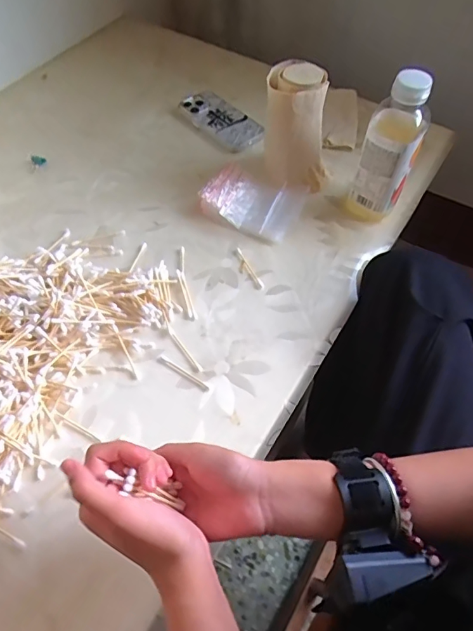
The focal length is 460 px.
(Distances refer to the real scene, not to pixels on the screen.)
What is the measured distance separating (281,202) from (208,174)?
4.74 inches

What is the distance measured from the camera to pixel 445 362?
477 mm

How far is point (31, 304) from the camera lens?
19.54 inches

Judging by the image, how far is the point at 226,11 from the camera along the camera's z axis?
37.14 inches

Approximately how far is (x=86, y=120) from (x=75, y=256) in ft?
0.952

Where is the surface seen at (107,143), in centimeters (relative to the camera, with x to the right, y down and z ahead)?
(-19.8, -26.4, 70.5)

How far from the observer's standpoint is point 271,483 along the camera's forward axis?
0.324 meters

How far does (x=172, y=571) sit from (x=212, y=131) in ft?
1.989

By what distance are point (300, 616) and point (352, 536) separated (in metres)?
0.496

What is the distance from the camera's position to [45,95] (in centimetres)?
76.2

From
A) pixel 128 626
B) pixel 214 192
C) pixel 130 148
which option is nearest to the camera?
pixel 128 626

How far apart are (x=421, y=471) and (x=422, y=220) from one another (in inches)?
31.71

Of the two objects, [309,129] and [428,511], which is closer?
[428,511]

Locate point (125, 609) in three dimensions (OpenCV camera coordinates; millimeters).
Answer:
(-93, 247, 379)

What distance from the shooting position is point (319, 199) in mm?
634

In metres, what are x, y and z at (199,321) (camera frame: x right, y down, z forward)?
(-0.044, 0.007, 0.537)

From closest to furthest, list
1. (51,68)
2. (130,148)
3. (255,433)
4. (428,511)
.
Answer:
(428,511), (255,433), (130,148), (51,68)

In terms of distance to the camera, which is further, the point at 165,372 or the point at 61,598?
the point at 165,372

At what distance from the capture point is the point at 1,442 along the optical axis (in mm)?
427

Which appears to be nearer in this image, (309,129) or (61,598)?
(61,598)

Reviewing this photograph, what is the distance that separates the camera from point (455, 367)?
1.563 ft

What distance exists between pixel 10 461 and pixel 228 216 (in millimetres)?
377

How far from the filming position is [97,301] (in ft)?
1.733
